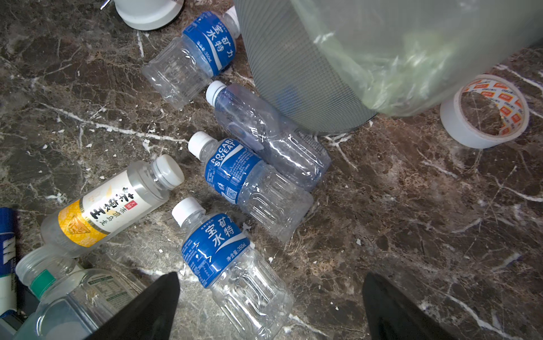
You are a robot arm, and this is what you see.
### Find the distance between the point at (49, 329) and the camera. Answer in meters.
0.187

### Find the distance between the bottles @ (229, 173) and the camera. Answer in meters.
0.205

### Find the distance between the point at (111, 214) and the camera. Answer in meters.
0.213

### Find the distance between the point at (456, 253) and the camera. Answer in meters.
0.238

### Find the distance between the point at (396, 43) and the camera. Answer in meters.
0.101

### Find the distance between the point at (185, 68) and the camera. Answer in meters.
0.247

